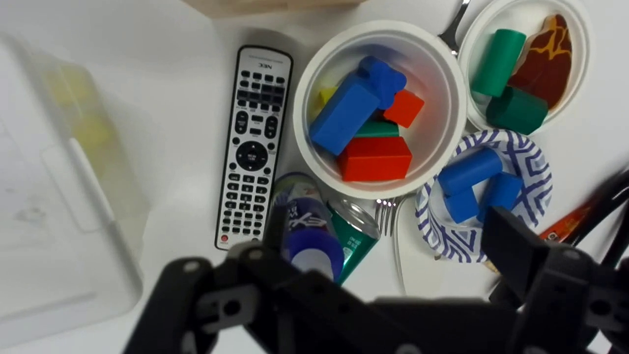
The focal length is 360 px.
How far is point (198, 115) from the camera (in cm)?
34.6
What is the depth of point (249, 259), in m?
0.112
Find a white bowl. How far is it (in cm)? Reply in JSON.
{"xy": [389, 40], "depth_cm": 30.6}
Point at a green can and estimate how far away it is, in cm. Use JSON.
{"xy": [357, 229], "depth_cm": 35.5}
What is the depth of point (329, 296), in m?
0.089
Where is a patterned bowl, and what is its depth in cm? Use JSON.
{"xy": [453, 239], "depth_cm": 42.1}
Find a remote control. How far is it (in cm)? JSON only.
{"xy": [265, 64], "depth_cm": 32.5}
